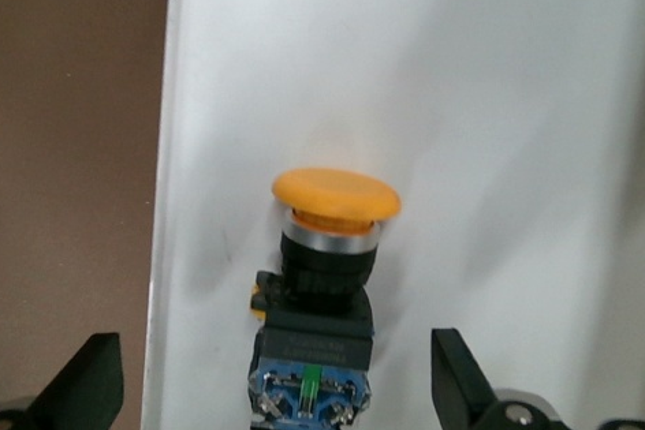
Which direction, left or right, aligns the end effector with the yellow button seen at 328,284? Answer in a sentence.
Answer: The yellow button seen at 328,284 is positioned to the gripper's right.
